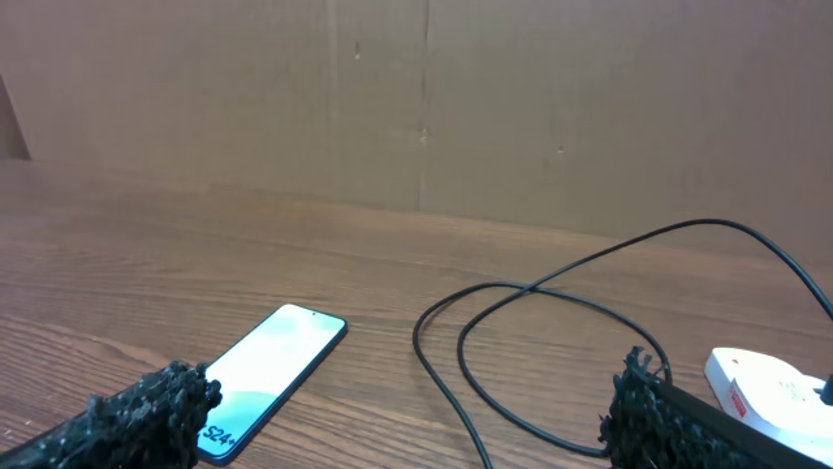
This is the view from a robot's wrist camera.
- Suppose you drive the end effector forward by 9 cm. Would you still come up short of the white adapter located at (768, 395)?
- yes
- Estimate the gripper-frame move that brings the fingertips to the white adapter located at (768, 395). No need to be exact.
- 23 cm right, 13 cm down, 13 cm forward
